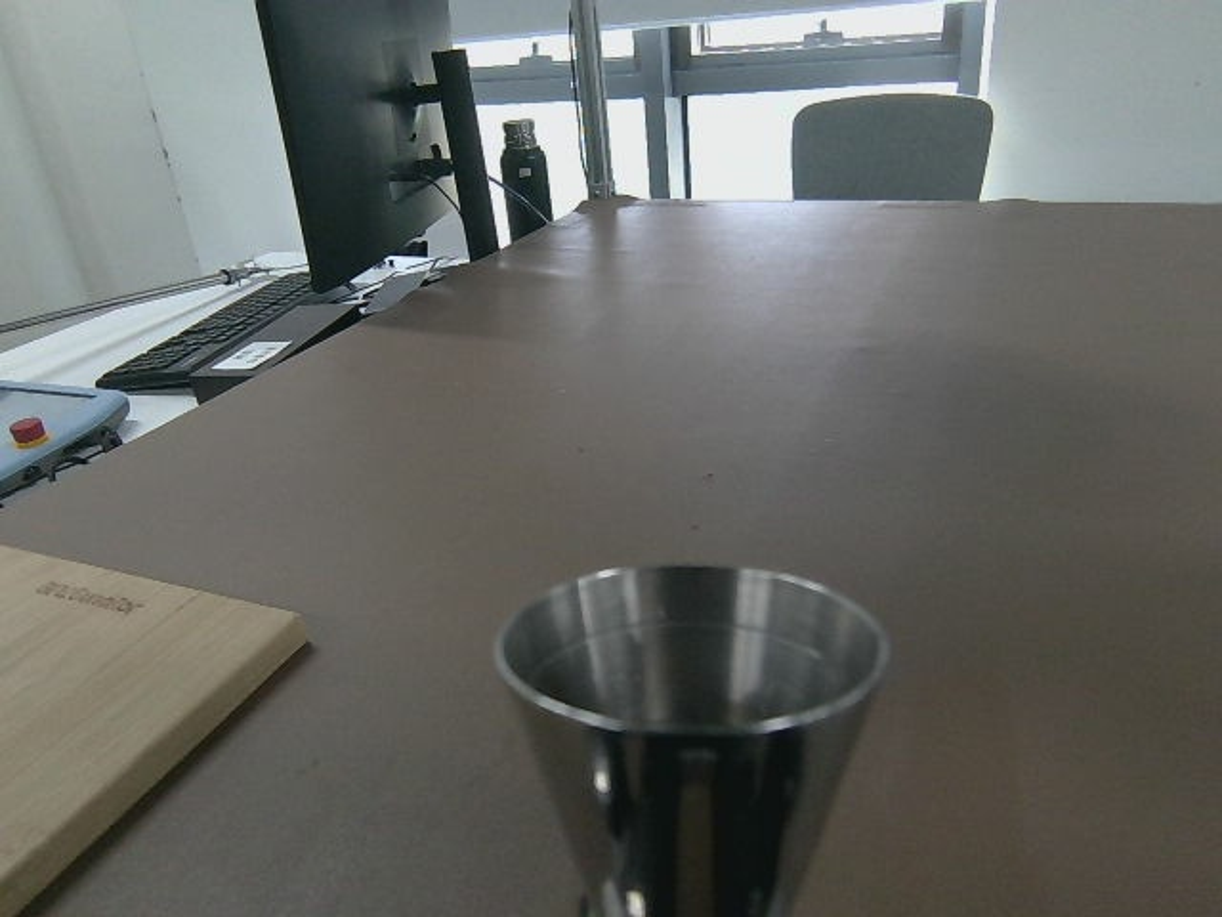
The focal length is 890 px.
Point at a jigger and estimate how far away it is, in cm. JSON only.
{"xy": [694, 698], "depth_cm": 15.8}
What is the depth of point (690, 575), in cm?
16.0
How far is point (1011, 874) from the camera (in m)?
0.295
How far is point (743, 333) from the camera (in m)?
0.778
